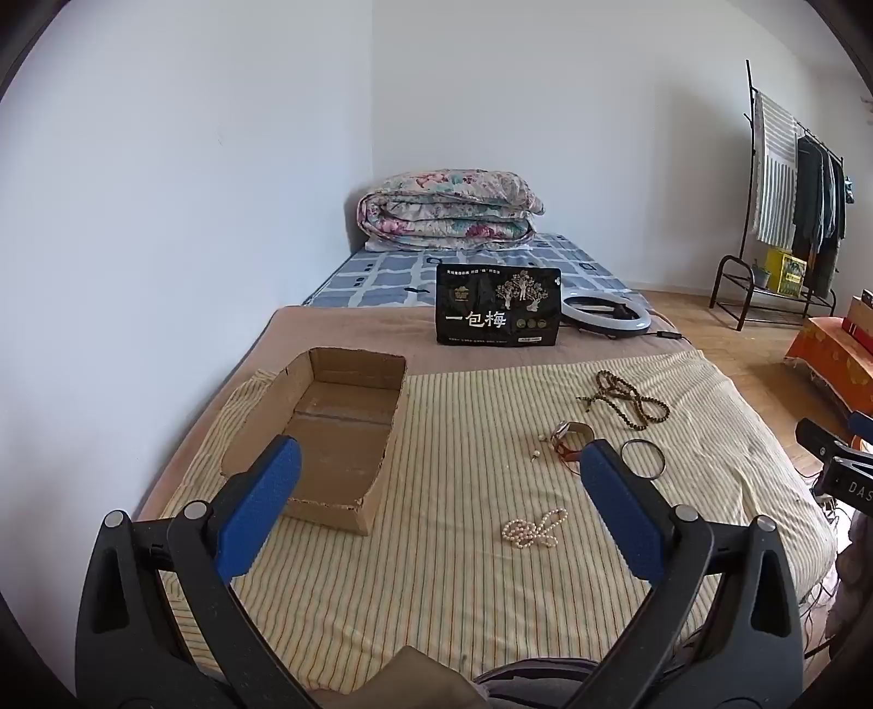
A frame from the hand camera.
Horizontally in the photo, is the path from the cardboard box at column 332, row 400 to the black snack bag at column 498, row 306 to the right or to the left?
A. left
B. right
B
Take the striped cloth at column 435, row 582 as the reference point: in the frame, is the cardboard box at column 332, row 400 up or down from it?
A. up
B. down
A
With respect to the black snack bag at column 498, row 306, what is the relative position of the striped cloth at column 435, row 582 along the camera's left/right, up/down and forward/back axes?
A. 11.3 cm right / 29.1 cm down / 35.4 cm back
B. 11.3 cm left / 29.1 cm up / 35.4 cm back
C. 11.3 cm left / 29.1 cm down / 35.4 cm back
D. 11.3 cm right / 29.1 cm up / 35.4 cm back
C
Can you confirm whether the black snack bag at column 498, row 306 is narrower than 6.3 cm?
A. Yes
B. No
B
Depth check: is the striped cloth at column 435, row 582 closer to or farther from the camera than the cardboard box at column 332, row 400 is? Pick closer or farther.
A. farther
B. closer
B
